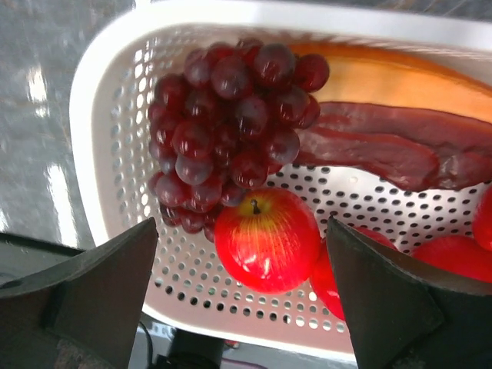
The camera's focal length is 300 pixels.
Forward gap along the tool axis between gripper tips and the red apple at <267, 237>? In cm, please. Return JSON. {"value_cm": 2.3}
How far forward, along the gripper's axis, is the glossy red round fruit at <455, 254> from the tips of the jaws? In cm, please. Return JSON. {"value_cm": 2.4}
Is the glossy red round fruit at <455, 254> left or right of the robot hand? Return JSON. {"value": "right"}
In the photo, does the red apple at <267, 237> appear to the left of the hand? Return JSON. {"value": false}
